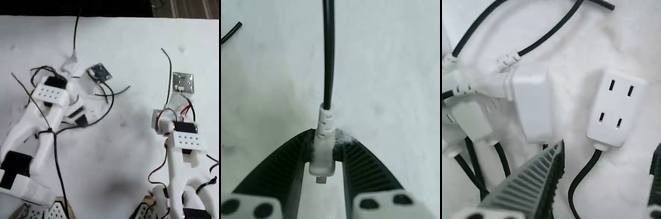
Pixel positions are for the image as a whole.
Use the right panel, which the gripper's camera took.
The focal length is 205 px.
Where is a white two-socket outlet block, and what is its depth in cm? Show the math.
Pixel: (615, 109)
Opposite edges: (602, 142), (626, 75)
Span in pixels = √((626 - 602)² + (142 - 75)²) = 71 px
Actual span ≈ 4.9 cm
Distance from the camera = focal length · actual span / span in pixels = 205 · 4.9 / 71 = 14.1 cm
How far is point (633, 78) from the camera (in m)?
0.129
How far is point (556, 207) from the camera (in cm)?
18.2
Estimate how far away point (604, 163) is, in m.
0.165
